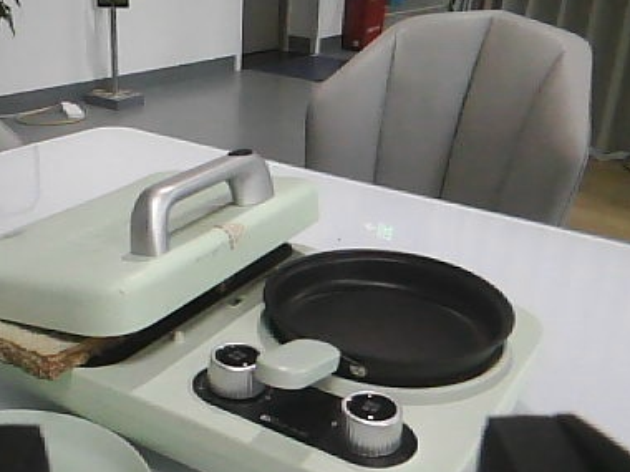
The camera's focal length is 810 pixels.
Find the depth of point (320, 371). -> 16.7 inches
Now determine: point (344, 237) or point (463, 168), which is farther from the camera? -> point (463, 168)
How far does the camera sit from point (83, 462)? -> 18.5 inches
Depth check: which is nearer the camera, point (516, 459) or point (221, 236)? -> point (516, 459)
Point (344, 237) from point (320, 371), distance? -> 17.5 inches
How far does point (461, 399) lie from the point of view of this shot? -> 18.7 inches
